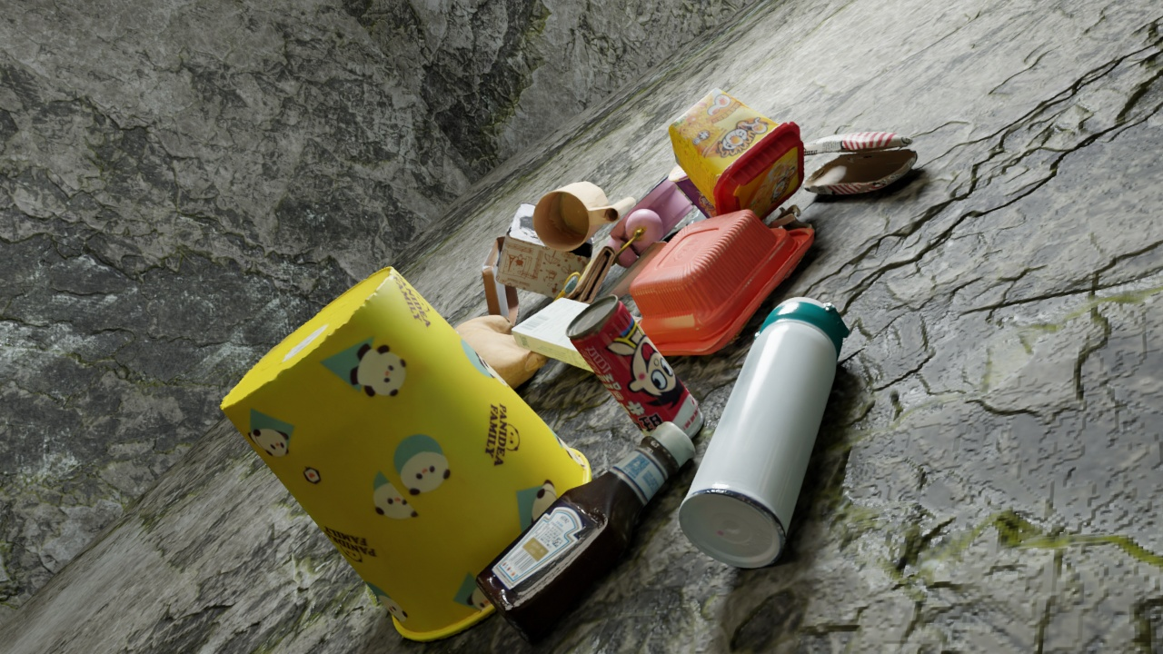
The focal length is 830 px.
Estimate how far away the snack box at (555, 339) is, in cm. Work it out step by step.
Edge pixels: (512, 328), (591, 369)
Physical span across the line of sight: about 10.4 cm
Span in pixels = sqrt((591 - 512)^2 + (369 - 328)^2) = 89 px
Depth = focal length * physical span / span in pixels = 830 * 10.4 / 89 = 97.0 cm
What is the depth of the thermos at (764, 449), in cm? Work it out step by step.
Edge pixels: (802, 296), (720, 562)
Physical span across the line of sight: about 19.6 cm
Span in pixels = sqrt((802 - 720)^2 + (562 - 296)^2) = 278 px
Depth = focal length * physical span / span in pixels = 830 * 19.6 / 278 = 58.5 cm
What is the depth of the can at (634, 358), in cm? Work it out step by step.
Edge pixels: (591, 303), (693, 437)
Physical span across the line of sight: about 14.1 cm
Span in pixels = sqrt((693 - 591)^2 + (437 - 303)^2) = 168 px
Depth = focal length * physical span / span in pixels = 830 * 14.1 / 168 = 69.7 cm
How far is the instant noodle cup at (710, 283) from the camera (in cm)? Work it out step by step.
Edge pixels: (644, 330), (813, 230)
Physical span across the line of sight: about 20.3 cm
Span in pixels = sqrt((813 - 644)^2 + (330 - 230)^2) = 196 px
Depth = focal length * physical span / span in pixels = 830 * 20.3 / 196 = 86.0 cm
